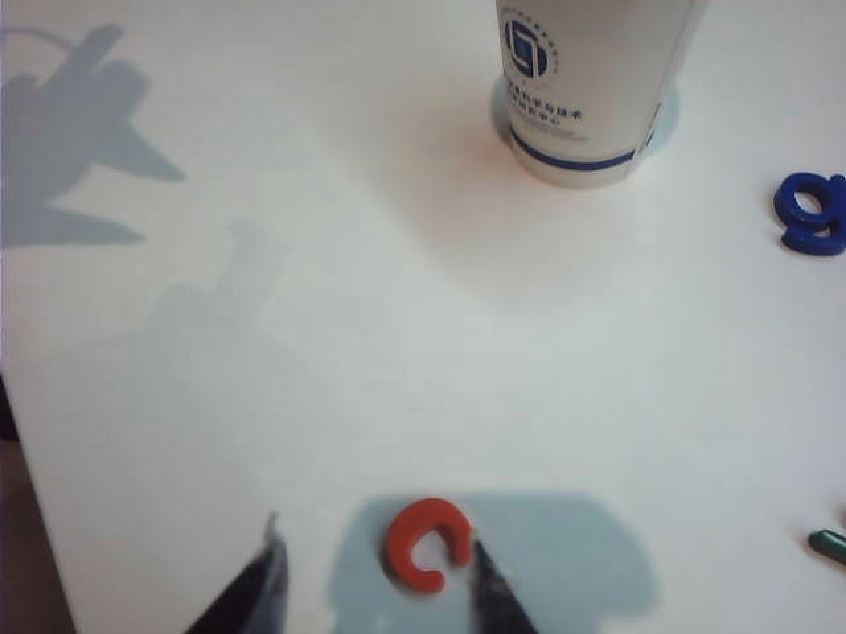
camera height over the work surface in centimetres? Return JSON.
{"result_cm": 17.5}
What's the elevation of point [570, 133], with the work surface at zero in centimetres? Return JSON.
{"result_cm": 3.0}
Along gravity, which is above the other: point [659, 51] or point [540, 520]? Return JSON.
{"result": "point [659, 51]"}
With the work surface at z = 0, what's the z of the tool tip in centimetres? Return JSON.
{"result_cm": 7.5}
